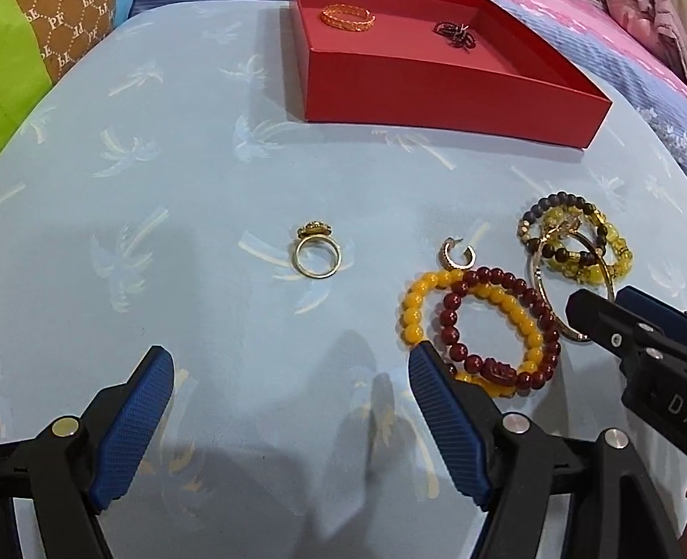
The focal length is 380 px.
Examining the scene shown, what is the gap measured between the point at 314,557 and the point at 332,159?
18.8 centimetres

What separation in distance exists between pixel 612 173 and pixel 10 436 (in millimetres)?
415

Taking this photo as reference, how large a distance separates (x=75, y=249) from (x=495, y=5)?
469mm

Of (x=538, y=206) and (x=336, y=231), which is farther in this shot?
(x=538, y=206)

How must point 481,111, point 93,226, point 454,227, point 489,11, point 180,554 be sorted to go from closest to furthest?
point 180,554
point 93,226
point 454,227
point 481,111
point 489,11

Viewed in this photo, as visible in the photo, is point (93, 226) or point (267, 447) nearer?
point (267, 447)

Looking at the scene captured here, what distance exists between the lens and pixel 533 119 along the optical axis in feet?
0.760

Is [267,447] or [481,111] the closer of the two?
[267,447]

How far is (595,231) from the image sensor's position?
211mm

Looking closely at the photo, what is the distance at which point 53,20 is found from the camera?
7.66 inches

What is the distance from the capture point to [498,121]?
0.754ft

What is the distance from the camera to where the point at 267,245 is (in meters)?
0.166

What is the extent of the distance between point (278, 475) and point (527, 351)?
0.117 m

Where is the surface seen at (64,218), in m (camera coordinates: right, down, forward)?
(-0.139, -0.029, 0.153)

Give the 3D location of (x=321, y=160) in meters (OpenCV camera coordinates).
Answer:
(-0.011, -0.064, 0.201)

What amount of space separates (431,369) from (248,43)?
0.301 meters

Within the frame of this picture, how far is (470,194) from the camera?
0.674ft

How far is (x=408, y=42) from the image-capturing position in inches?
12.51

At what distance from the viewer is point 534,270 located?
7.05 inches

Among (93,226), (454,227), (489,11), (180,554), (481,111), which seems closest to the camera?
(180,554)

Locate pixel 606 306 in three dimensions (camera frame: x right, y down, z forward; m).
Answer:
(0.114, 0.014, 0.136)

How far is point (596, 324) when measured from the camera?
0.138m

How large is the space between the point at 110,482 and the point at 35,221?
0.158 m
